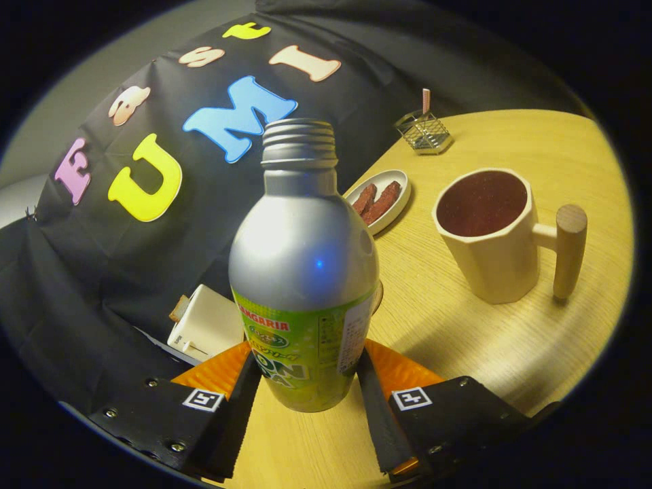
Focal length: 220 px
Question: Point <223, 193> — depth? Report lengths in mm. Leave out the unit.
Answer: 624

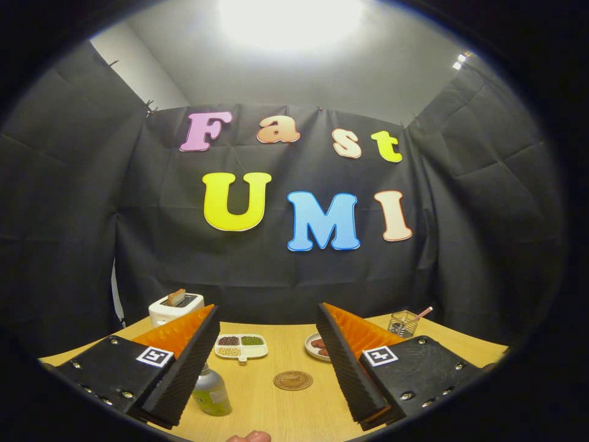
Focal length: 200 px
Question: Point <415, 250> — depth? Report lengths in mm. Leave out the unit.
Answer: 860

